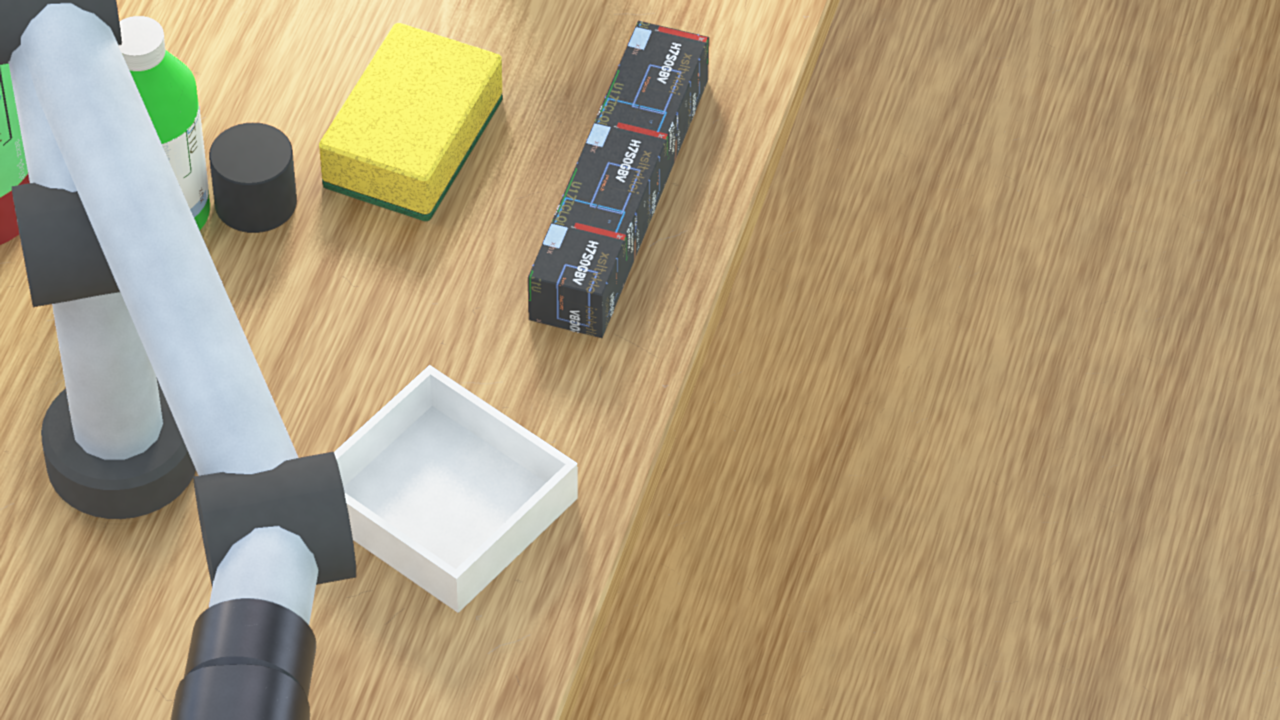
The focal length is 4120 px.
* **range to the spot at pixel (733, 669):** 3.08 m
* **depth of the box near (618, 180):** 2.39 m
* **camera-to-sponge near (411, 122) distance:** 2.42 m
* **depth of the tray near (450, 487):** 2.30 m
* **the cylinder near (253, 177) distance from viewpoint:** 2.39 m
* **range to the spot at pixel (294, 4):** 2.54 m
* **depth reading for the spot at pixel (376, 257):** 2.41 m
